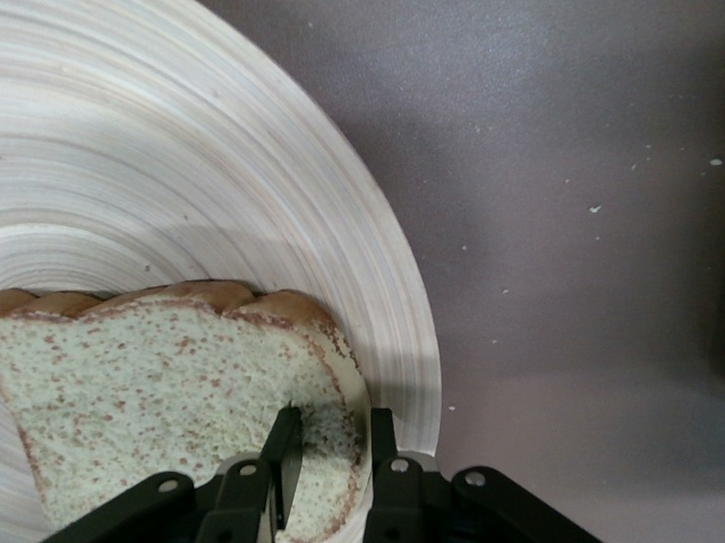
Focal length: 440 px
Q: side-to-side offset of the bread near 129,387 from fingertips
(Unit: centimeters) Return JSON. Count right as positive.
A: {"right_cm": -7.2}
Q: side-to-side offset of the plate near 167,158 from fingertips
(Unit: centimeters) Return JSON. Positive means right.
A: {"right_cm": -5.5}
